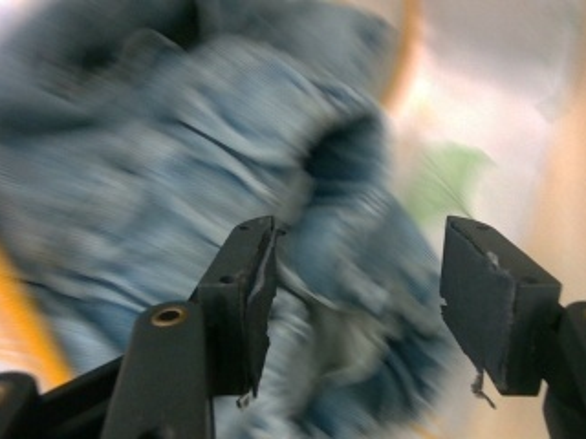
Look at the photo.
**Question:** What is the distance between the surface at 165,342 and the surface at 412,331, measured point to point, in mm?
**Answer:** ~105 millimeters

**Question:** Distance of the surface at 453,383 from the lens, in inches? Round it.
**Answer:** ~6 inches

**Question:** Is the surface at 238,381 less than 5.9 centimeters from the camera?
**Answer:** no

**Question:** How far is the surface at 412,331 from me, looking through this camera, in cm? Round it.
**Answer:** ~14 centimeters

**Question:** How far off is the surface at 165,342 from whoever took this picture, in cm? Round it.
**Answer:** ~6 centimeters

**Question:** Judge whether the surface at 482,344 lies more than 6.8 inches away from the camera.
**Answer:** no

